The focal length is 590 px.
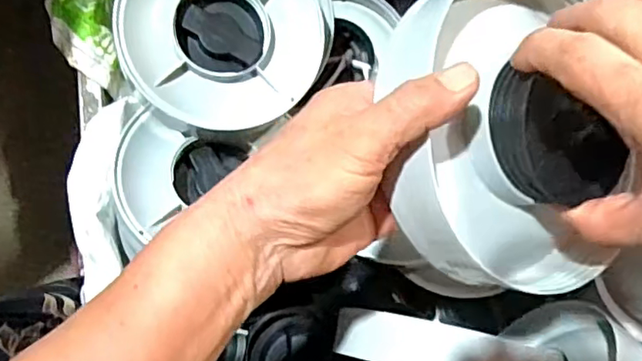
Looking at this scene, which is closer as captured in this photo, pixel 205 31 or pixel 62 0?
pixel 205 31

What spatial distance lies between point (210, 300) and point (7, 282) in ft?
1.809

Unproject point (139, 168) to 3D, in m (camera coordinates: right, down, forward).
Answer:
(-0.138, -0.009, 0.440)

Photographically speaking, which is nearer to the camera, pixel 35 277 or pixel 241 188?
pixel 241 188

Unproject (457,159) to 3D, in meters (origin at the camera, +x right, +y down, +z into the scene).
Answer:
(0.062, -0.010, 0.284)

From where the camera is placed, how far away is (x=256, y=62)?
0.452 metres

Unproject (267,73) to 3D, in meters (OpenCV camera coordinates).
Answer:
(-0.041, -0.082, 0.452)

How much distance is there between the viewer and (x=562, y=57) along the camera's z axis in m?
0.241

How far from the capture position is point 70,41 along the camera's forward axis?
1.614ft

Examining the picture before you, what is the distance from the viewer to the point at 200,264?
23.5cm

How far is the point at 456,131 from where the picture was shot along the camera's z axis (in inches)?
11.17

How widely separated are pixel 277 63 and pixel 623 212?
0.270m

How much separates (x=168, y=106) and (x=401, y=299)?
29.0 centimetres

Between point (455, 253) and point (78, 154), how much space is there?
313mm

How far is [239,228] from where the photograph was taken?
0.785 ft

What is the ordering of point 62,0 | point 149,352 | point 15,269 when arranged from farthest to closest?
point 15,269 > point 62,0 > point 149,352

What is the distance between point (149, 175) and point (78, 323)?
0.745 ft

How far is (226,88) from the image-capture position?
442mm

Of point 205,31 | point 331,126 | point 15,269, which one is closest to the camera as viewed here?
point 331,126

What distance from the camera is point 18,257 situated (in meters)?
0.685

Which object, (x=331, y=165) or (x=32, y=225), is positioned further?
(x=32, y=225)

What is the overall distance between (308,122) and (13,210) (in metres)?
0.582

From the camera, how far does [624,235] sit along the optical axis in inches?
10.30
